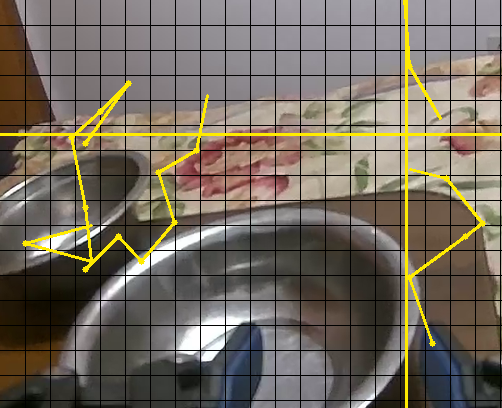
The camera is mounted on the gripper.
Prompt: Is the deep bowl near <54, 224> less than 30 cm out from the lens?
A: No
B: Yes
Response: A

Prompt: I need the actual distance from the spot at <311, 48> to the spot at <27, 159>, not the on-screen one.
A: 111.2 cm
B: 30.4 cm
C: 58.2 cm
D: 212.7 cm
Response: A

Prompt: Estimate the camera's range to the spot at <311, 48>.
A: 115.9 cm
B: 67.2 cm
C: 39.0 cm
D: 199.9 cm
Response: D

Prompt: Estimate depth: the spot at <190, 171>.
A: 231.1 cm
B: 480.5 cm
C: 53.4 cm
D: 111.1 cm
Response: D

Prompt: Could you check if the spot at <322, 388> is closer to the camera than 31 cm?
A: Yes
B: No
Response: A

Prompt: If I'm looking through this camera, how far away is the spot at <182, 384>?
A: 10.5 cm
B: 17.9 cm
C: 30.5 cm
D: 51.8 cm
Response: A

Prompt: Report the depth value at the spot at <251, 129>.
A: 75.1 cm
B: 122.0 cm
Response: B

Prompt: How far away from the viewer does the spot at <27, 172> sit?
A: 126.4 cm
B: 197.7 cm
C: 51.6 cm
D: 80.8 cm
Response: A

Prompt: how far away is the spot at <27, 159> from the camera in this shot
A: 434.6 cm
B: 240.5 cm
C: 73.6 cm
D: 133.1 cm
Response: D

